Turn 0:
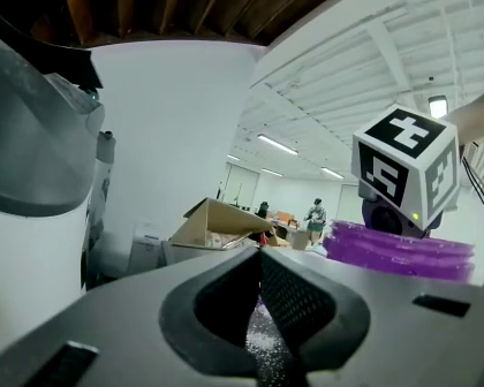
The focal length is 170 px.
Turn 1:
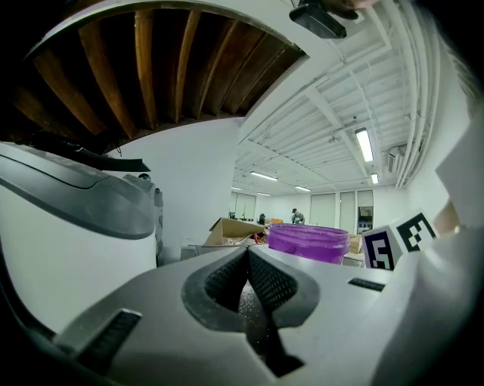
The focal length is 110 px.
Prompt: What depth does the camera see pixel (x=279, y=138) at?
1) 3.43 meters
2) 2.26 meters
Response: 2)

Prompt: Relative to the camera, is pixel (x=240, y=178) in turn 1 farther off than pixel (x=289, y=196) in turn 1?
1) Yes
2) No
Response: 2)

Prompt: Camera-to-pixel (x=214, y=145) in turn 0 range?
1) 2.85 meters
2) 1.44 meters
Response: 2)

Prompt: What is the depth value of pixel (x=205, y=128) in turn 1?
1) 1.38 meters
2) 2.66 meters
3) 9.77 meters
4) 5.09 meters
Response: 1)

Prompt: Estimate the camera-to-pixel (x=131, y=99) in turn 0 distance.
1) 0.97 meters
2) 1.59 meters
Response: 1)

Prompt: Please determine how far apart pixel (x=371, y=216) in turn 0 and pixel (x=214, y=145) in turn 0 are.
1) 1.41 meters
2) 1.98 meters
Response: 1)

